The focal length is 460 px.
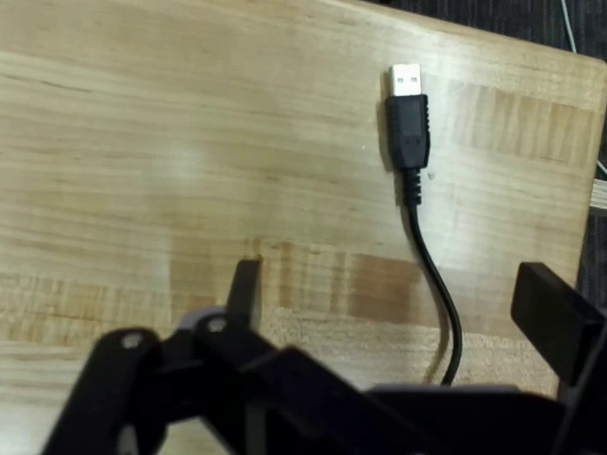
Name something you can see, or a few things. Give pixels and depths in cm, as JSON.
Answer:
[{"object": "USB", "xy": [408, 127], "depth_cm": 18.4}]

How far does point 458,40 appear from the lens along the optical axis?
0.194 m

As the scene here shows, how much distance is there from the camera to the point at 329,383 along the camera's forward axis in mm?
87

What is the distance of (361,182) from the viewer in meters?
0.191

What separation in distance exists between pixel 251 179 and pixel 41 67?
0.087 m

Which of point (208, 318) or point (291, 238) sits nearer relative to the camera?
point (208, 318)

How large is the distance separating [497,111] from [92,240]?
17.3 centimetres

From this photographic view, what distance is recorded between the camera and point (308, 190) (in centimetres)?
18.8

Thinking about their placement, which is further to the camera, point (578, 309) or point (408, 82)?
point (408, 82)

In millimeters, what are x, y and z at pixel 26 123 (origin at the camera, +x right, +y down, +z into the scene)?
(-103, -39, 172)

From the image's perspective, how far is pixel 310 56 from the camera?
18.6 centimetres

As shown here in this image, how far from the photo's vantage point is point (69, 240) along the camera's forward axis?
0.176 m

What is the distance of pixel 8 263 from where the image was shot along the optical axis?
0.568ft

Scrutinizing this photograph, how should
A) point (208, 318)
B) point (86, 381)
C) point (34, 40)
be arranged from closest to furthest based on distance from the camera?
point (86, 381) → point (208, 318) → point (34, 40)

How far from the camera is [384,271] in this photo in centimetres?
19.3

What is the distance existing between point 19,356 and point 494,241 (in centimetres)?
19.5

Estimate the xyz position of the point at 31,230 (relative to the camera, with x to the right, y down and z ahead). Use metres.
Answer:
(-0.102, 0.001, 0.174)

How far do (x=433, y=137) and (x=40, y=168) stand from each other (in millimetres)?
155
